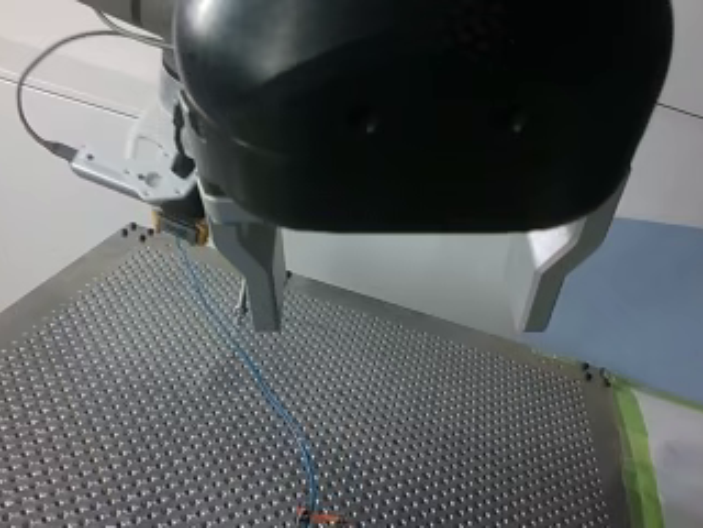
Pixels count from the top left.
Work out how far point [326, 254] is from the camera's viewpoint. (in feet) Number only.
5.2
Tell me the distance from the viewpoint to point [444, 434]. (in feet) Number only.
2.7
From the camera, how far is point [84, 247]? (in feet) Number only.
5.6
